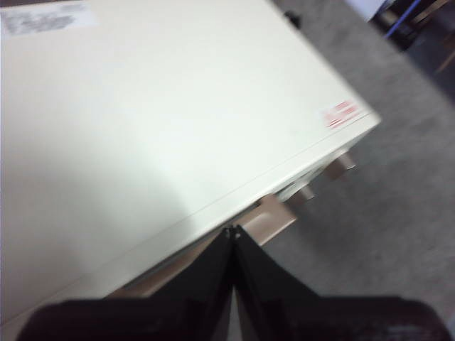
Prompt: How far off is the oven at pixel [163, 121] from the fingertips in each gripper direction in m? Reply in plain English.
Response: The fingertips will meet the oven at pixel [163, 121] after a gripper-frame move of 0.050m to the left, 0.024m up and 0.117m forward.

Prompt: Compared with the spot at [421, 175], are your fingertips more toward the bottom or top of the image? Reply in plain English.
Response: The fingertips are nearer the bottom of the image than the spot at [421, 175].

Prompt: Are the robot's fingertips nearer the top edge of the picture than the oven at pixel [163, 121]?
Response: No.

